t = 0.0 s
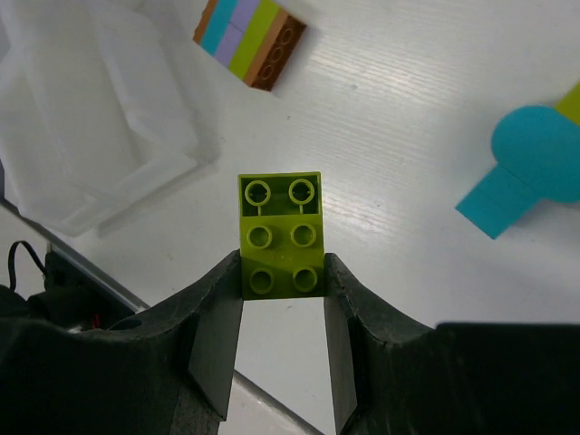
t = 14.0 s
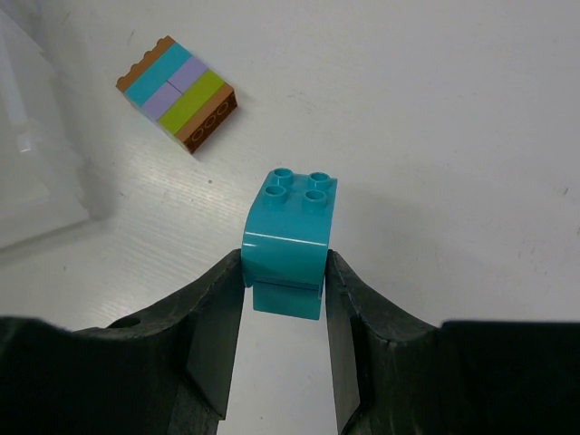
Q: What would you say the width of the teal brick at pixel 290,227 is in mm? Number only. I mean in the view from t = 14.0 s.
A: 32
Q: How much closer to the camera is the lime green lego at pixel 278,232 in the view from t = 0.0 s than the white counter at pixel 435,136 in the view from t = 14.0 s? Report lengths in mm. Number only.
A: 198
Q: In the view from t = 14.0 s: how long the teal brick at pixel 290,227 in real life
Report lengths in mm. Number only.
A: 66
